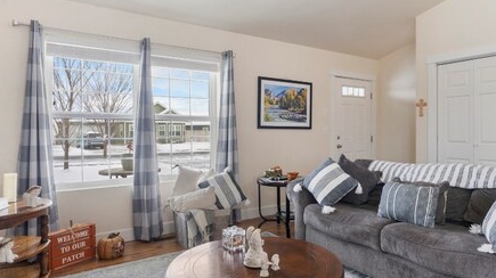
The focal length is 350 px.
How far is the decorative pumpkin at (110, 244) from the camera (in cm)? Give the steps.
Edge pixels: (96, 246), (125, 246)
Actual size ≈ 24.9 cm
Apparent size = 125 - 96 = 29 px
Distance from the camera = focal length * actual size / apparent size = 350 * 24.9 / 29 = 300.5 cm
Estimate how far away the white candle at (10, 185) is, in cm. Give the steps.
Edge pixels: (10, 172), (10, 202)
Actual size ≈ 21.8 cm
Apparent size = 202 - 172 = 30 px
Distance from the camera = focal length * actual size / apparent size = 350 * 21.8 / 30 = 254.3 cm
